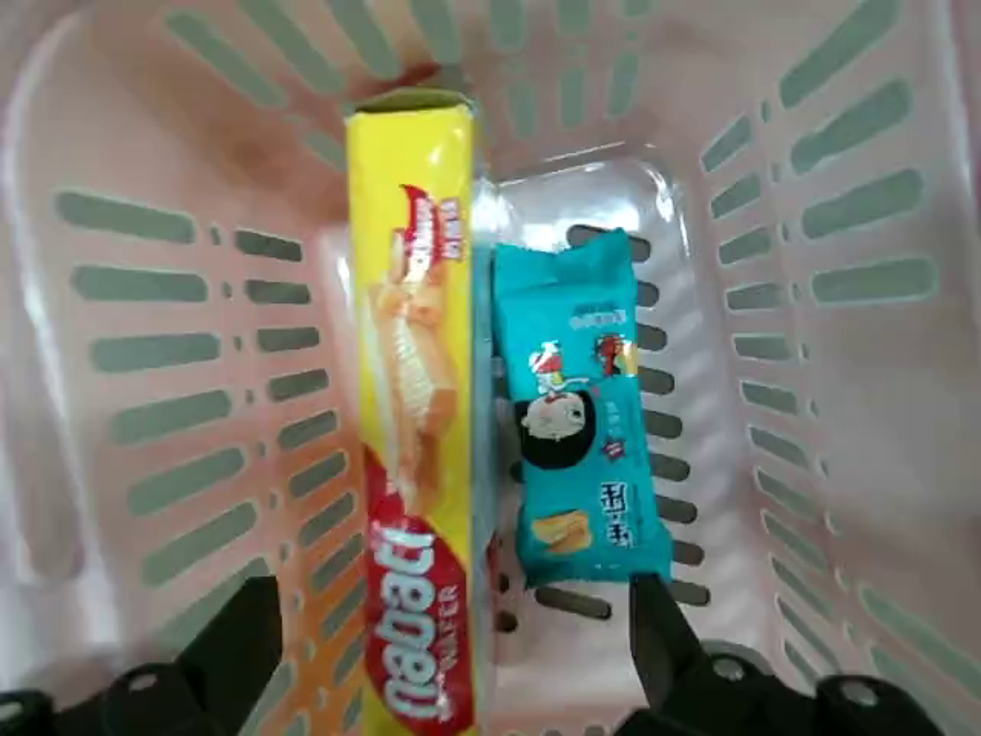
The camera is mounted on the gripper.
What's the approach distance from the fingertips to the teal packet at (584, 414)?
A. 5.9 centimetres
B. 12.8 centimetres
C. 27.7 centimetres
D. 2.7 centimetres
A.
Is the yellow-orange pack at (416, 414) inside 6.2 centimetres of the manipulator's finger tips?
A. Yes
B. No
A.
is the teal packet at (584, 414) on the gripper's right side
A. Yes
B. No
A.
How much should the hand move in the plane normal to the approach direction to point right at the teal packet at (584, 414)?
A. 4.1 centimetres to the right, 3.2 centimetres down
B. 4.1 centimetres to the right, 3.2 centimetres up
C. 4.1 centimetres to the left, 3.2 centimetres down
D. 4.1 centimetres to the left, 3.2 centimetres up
B.
